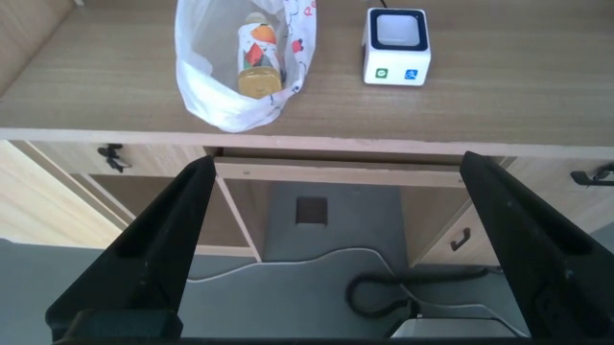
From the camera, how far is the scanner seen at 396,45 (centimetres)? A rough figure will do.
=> 48 centimetres.
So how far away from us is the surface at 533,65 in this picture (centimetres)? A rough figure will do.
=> 54 centimetres.
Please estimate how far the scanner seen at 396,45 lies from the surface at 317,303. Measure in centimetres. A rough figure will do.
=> 81 centimetres.
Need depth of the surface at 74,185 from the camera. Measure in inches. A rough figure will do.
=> 27 inches.
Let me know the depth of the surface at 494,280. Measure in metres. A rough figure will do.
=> 1.05 metres.
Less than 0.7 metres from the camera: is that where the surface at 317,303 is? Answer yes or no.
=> No.
